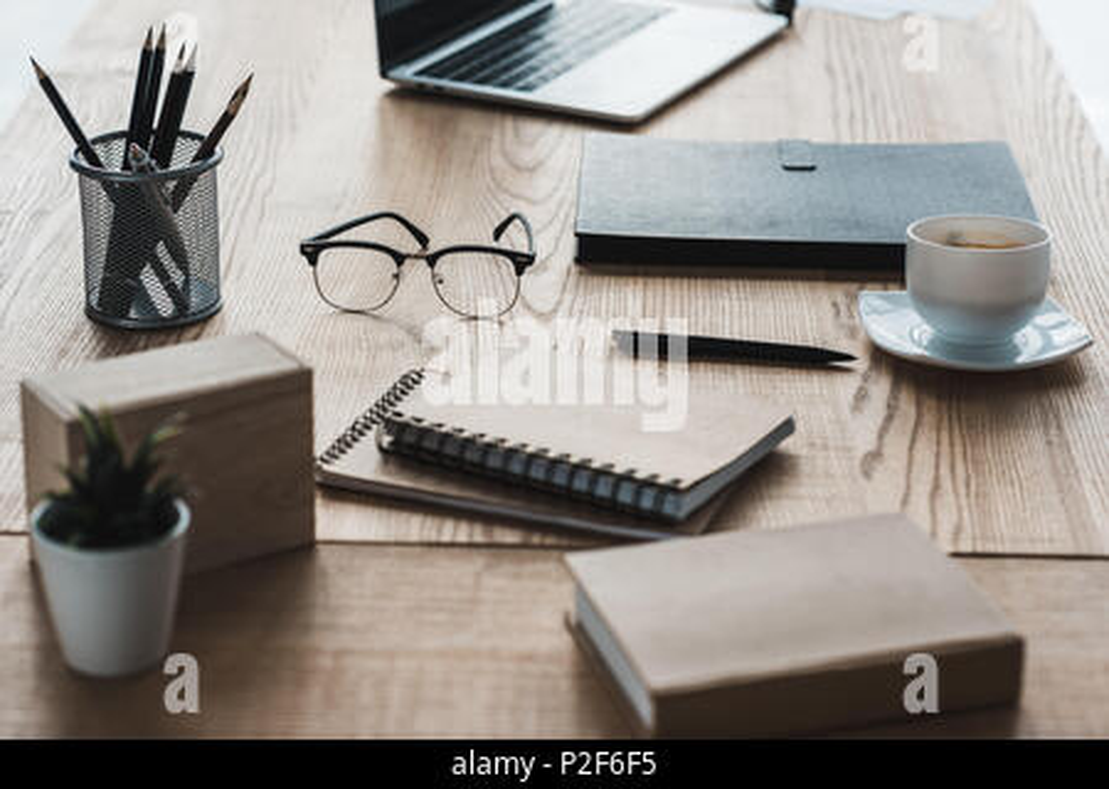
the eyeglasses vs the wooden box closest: The wooden box
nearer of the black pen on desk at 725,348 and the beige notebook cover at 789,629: The beige notebook cover
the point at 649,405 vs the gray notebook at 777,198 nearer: The point at 649,405
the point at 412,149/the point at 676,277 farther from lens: The point at 412,149
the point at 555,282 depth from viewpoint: 1.5 m
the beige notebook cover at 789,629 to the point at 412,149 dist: 0.8 m
